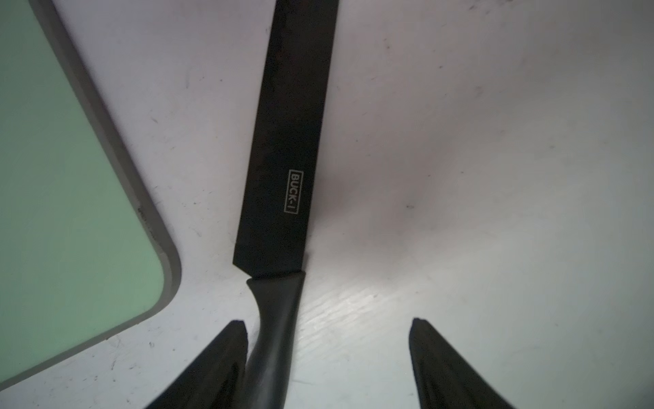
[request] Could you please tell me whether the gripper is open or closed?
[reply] Open
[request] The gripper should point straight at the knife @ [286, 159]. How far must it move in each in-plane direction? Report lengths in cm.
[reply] 2.4 cm left / 4.8 cm up
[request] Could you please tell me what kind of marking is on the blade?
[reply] Small boxed lettering
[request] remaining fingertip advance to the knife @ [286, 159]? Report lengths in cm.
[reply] 7.1 cm
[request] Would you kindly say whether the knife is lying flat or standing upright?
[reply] Lying flat
